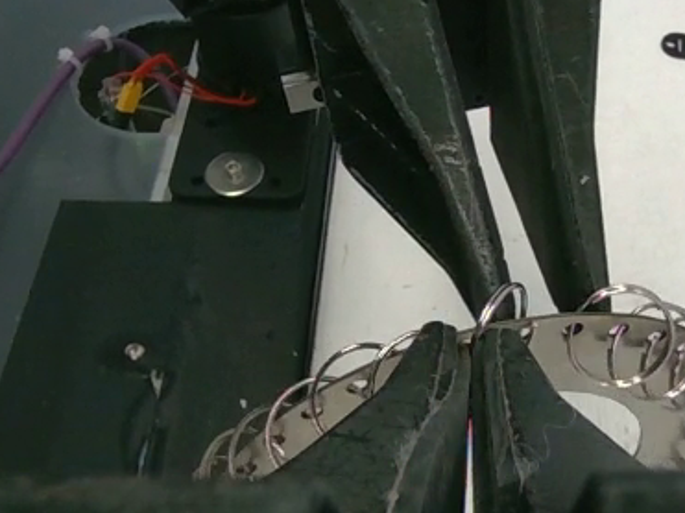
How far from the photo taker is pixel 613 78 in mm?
468

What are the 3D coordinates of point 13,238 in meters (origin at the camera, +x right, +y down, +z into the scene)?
(-0.161, -0.009, 0.435)

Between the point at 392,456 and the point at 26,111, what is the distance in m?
0.448

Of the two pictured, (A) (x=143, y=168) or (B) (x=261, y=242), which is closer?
(B) (x=261, y=242)

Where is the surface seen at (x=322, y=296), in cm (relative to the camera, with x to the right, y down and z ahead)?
(-0.8, 1.9, 40.2)

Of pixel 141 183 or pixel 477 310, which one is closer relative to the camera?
pixel 477 310

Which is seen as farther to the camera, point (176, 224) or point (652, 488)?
point (176, 224)

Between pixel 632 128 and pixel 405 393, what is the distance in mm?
385

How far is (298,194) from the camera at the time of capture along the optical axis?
1.406ft

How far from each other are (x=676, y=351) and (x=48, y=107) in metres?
0.415

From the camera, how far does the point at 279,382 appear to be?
37.6 cm

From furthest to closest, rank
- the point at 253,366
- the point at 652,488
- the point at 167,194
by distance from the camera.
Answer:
the point at 167,194, the point at 253,366, the point at 652,488

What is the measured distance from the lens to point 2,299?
0.415 m

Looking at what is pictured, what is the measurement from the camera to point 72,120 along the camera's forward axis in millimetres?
479

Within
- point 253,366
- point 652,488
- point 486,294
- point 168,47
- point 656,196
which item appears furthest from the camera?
point 168,47

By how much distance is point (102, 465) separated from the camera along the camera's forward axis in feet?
1.187

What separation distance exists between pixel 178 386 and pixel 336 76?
23.2cm

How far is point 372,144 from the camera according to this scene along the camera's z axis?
0.186m

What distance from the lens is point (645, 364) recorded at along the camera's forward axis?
0.155m

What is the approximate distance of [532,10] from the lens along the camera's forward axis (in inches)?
6.12

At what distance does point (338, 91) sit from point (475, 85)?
41 mm

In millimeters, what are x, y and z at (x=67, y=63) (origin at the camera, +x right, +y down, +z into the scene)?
(-155, -112, 496)

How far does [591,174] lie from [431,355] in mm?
59
